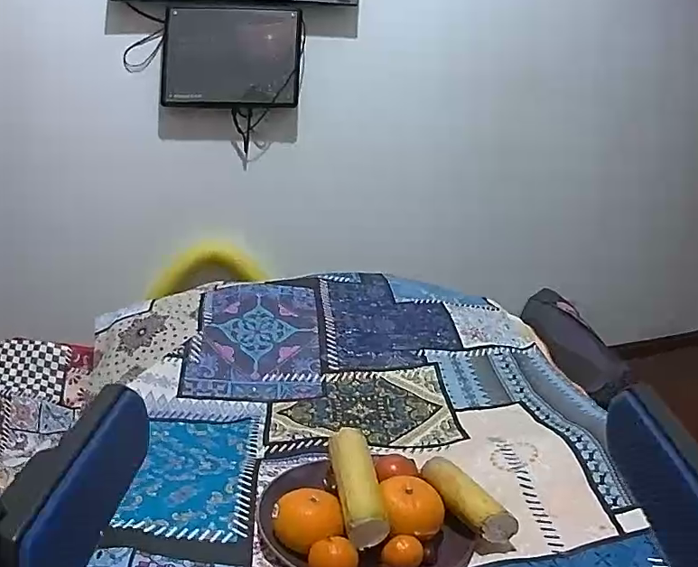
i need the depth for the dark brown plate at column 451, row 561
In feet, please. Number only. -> 1.4
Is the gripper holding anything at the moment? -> No, nothing
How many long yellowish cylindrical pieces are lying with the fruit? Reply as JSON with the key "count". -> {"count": 2}
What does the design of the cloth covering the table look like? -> It has a patchwork design of differently patterned panels, many of them blue, with striped borders.
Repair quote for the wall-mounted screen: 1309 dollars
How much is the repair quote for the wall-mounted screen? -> The repair quote is 1309 dollars.
